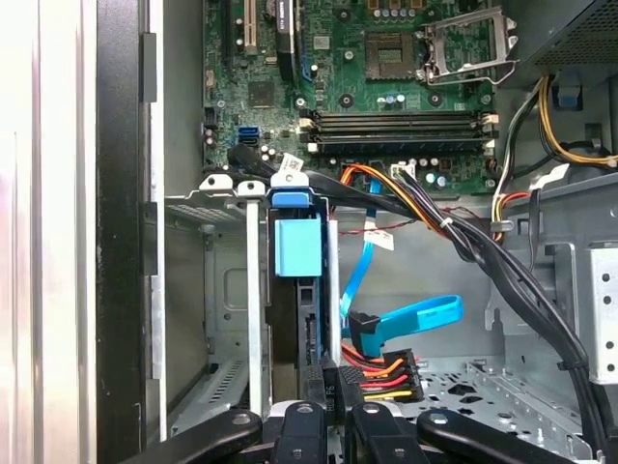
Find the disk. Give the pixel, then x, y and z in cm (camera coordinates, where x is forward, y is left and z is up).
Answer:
[306,329], at (18.0, 0.0, -4.4)

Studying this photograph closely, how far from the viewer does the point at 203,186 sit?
6.93 inches

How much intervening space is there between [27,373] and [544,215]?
43.0cm

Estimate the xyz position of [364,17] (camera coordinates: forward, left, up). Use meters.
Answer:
(0.325, -0.050, 0.187)

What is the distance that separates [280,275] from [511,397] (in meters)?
0.182

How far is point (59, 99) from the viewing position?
0.343 meters

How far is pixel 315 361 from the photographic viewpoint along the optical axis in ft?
0.583

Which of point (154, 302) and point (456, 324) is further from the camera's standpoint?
point (456, 324)

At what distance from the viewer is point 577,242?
0.224 metres

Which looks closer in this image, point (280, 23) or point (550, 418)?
point (550, 418)

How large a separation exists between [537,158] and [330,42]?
0.203 m

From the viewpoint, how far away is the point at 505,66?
298 mm

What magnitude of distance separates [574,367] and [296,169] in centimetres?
18.9

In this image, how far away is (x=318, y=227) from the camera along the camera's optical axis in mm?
177

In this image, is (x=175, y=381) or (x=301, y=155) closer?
(x=175, y=381)

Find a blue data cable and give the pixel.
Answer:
(409, 317)

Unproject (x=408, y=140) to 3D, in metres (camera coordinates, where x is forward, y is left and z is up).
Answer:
(0.292, -0.078, 0.073)

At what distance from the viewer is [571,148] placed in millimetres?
328

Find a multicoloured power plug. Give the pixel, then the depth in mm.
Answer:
(382, 369), 178 mm

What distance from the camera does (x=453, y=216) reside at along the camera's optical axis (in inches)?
10.57
